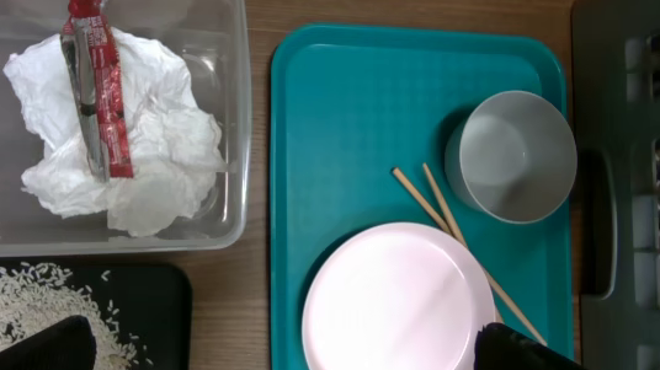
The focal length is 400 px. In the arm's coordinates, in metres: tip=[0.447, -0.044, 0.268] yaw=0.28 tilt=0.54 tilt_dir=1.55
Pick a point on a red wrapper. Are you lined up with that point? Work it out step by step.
Red wrapper: pixel (86, 19)
Spot straight below the gripper: (233, 251)
Gap right in the picture ~ -0.099 m
Gap up in the picture ~ 0.153 m
Picture right, in the arm's axes = (cos(yaw), sin(yaw)) = (cos(0.28), sin(0.28)) = (0.961, 0.276)
Picture up, in the arm's axes = (-sin(yaw), cos(yaw)) = (-0.276, 0.961)
Move = gap right * picture right + gap up * picture up = -0.099 * (0.961, 0.276) + 0.153 * (-0.276, 0.961) = (-0.137, 0.120) m
Goal = tip + move = (0.447, -0.044) + (-0.137, 0.120) = (0.310, 0.076) m
Length of the move = sqrt((-0.137)**2 + 0.120**2) = 0.182 m
Lined up (within 0.02 m)? 0.182 >= 0.02, so no
